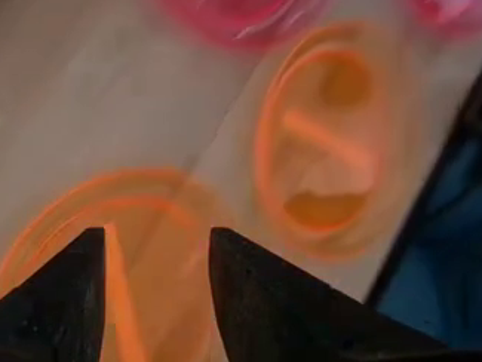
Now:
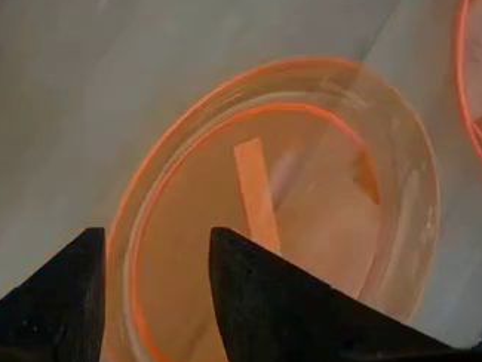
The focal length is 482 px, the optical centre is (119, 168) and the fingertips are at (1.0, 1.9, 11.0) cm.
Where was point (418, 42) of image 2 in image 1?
[234, 157]
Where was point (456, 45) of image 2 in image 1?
[264, 158]
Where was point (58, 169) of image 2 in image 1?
out of view
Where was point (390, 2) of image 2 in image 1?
[211, 130]
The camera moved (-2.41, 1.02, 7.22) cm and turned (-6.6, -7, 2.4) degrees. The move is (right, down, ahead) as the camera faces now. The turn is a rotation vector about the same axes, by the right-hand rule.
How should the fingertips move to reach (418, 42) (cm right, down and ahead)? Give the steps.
Same point in image 1: (234, 157)
Lens distortion: small
Without the rotation = (234, 157) rotated by (6.6, 7, -2.4) degrees = (298, 93)
Disparity in x = 298 - 418 = -120 px
Pixels from centre = 298 - 119 = 179 px
Depth = (focal length × move right - pixels from centre × move ahead) / disparity = (482 × (-2.41) - 179 × 7.22) / (-120) = (-1161.62 - 1292.38) / (-120) = -2454 / (-120) = 20.4 cm
Right of the camera ≈ 12.8 cm
Down from the camera ≈ -5.4 cm
From the fingertips = (right, down, depth) - fingertips = (12.8, -5.4, 20.4) - (1.0, 1.9, 11.0) = (11.8, -7.3, 9.4) cm
Is that point where the fingertips would close? no
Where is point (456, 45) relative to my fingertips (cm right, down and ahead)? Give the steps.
Same point in image 1: (264, 158)
Lens distortion: small
Without the rotation = (264, 158) rotated by (6.6, 7, -2.4) degrees = (331, 93)
Disparity in x = 331 - 456 = -125 px
Pixels from centre = 331 - 119 = 212 px
Depth = (focal length × move right - pixels from centre × move ahead) / disparity = (482 × (-2.41) - 212 × 7.22) / (-125) = (-1161.62 - 1530.64) / (-125) = -2692.26 / (-125) = 21.5 cm
Right of the camera ≈ 15.2 cm
Down from the camera ≈ -5.6 cm
From the fingertips = (right, down, depth) - fingertips = (15.2, -5.6, 21.5) - (1.0, 1.9, 11.0) = (14.2, -7.5, 10.5) cm
Is that point where the fingertips would close? no
